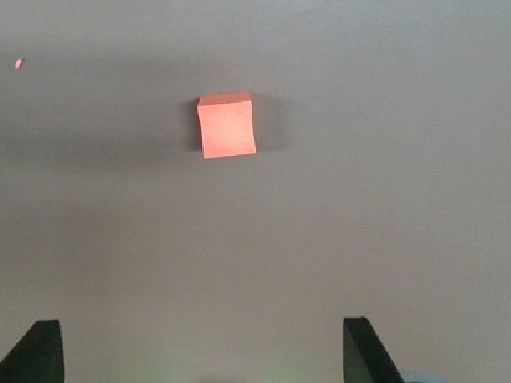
what's the in-plane offset to the orange block from the tool tip's line
right by 3 mm and up by 59 mm

How much more forward travel do the fingers need to be level with the orange block?
382 mm

